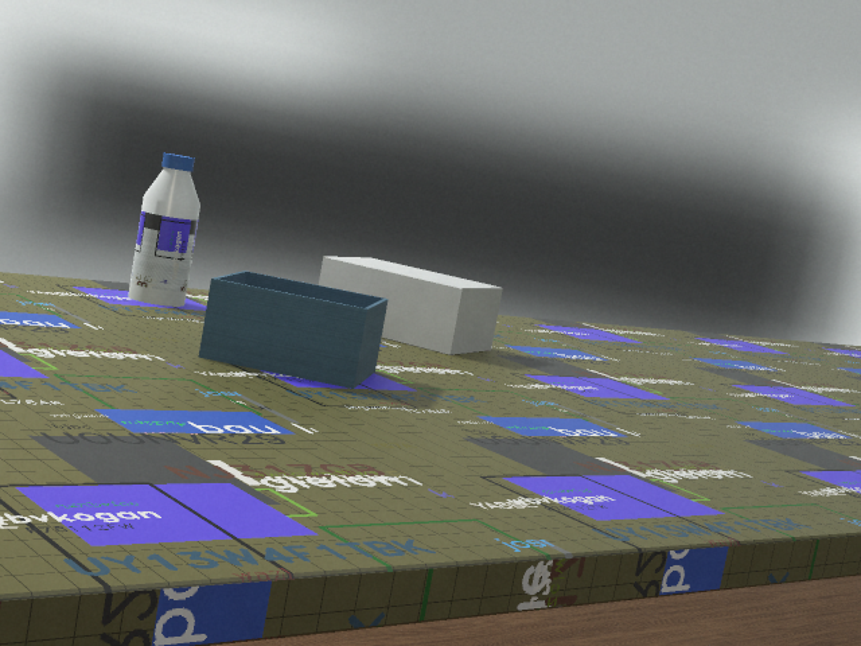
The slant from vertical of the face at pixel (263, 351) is 0°.
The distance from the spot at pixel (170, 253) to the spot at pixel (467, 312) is 296 millimetres.
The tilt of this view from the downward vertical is 83°.
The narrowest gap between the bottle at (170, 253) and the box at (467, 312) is 135 millimetres.
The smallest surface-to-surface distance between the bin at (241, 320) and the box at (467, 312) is 188 millimetres.
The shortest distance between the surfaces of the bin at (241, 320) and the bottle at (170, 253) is 172 millimetres.
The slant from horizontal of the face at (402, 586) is 90°.
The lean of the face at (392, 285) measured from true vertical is 0°.
